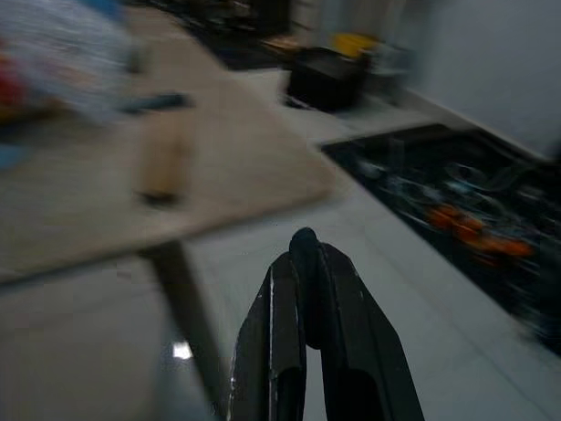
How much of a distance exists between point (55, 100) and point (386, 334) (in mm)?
351

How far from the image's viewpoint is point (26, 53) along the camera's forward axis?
0.998 ft

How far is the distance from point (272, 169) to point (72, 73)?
19.9cm

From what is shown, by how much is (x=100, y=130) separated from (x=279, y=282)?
0.990ft

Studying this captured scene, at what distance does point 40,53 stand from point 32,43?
1.7 centimetres

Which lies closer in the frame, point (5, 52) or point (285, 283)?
point (285, 283)

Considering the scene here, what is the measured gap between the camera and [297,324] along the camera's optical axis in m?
0.074

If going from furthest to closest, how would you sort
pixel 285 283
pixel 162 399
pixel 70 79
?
pixel 162 399 → pixel 70 79 → pixel 285 283

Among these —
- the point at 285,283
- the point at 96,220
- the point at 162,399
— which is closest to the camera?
the point at 285,283

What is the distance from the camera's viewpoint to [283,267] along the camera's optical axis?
0.094 m

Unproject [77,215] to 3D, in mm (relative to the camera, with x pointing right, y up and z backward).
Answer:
(-135, -3, -244)

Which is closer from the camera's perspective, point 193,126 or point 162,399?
point 193,126

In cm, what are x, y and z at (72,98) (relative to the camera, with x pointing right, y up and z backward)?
(-18.1, 9.8, -32.1)

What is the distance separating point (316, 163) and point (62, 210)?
193 mm

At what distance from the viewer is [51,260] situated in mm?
214

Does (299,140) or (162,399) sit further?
(162,399)

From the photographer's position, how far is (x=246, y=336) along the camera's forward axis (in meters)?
0.076

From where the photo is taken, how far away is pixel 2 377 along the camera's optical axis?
834 millimetres

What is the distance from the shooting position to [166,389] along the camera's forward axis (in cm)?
84.7

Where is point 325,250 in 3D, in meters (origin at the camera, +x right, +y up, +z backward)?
(0.012, -0.011, -0.099)

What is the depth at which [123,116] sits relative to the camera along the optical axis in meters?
0.351

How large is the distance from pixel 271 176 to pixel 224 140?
0.224 ft

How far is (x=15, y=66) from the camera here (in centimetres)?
28.5
